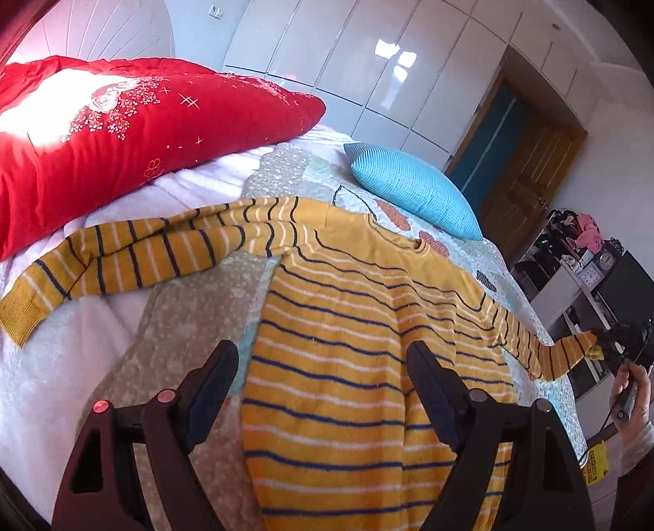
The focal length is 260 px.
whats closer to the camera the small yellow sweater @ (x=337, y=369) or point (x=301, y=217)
small yellow sweater @ (x=337, y=369)
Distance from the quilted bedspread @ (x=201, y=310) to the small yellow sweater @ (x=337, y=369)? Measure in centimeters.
13.9
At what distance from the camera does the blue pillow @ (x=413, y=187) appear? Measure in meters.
0.597
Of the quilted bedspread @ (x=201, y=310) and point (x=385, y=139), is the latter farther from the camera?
yes
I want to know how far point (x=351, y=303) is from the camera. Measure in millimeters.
300
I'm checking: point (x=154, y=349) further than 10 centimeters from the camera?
yes
